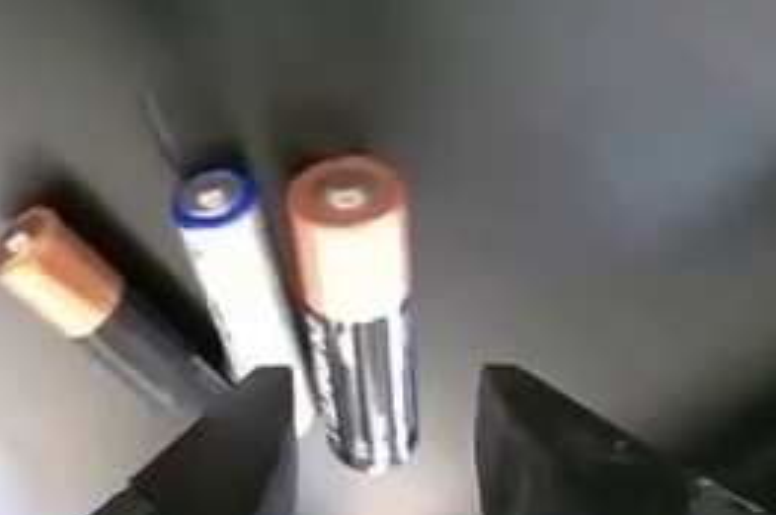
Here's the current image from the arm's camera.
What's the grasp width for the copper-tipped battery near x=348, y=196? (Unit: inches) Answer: 0.5
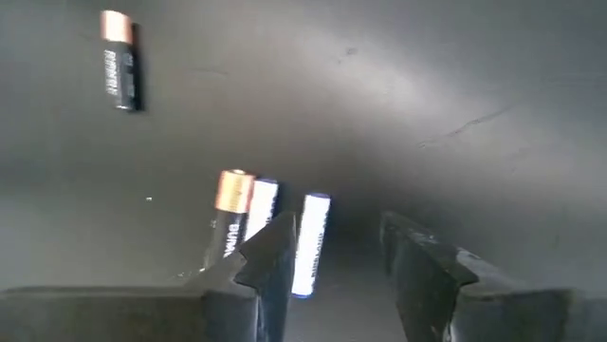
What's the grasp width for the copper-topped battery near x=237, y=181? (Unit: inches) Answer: 0.5
